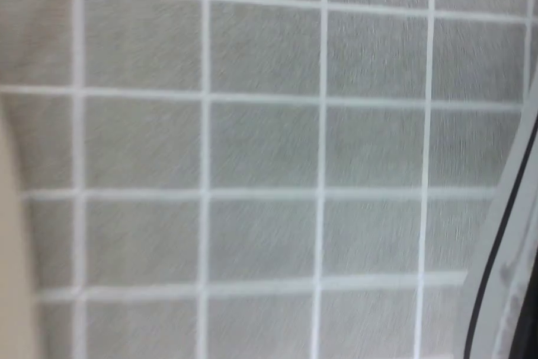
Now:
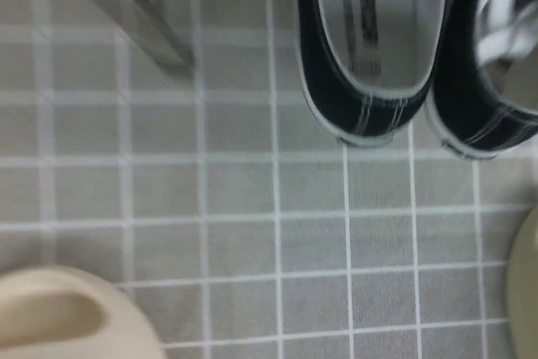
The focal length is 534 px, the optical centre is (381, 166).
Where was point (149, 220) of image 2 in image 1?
out of view
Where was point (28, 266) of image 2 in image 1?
out of view
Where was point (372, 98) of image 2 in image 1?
out of view
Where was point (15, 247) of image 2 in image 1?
out of view
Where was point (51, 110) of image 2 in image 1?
out of view
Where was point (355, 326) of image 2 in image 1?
[330, 93]
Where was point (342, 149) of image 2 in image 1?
out of view
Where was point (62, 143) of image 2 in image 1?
out of view
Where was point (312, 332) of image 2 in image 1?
[261, 95]
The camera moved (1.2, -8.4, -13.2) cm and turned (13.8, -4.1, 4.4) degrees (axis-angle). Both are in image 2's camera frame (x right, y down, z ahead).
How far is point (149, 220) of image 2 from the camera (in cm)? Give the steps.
Match in image 1: out of view, so can't triangulate
Depth ≈ 35.2 cm
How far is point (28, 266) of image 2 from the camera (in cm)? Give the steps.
Match in image 1: out of view, so can't triangulate
Depth ≈ 33.7 cm
